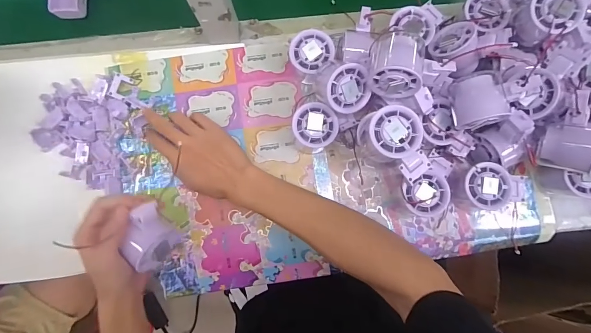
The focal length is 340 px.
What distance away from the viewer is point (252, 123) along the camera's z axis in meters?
0.48

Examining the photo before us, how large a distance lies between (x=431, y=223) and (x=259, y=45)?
35.0 centimetres

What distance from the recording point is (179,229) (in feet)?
1.51

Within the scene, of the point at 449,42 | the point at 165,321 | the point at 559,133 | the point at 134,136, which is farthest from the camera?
the point at 165,321

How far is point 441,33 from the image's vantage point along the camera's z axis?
445 millimetres

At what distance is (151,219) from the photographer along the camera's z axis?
1.154ft

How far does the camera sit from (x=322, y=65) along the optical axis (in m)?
0.44

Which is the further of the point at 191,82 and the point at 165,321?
the point at 165,321

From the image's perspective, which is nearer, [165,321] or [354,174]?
[354,174]

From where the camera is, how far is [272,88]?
1.590 feet

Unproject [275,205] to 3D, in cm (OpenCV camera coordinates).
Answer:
(-2.3, 4.4, 37.7)

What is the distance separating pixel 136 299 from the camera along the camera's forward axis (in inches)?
14.89

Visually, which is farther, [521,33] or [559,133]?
[521,33]

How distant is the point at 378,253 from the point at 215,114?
296 mm

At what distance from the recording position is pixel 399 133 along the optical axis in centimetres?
36.9

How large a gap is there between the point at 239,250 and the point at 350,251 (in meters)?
0.18

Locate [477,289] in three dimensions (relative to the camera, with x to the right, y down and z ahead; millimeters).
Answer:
(375, 254, 689)

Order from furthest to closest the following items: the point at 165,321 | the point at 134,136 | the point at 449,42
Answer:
1. the point at 165,321
2. the point at 134,136
3. the point at 449,42

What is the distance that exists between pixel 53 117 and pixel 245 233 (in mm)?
306

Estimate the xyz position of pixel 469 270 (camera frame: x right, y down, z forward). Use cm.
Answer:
(37.6, 22.4, 72.4)

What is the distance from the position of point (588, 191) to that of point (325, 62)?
0.36 meters

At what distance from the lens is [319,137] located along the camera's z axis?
16.72 inches

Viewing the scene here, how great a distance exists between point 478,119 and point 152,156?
16.75 inches
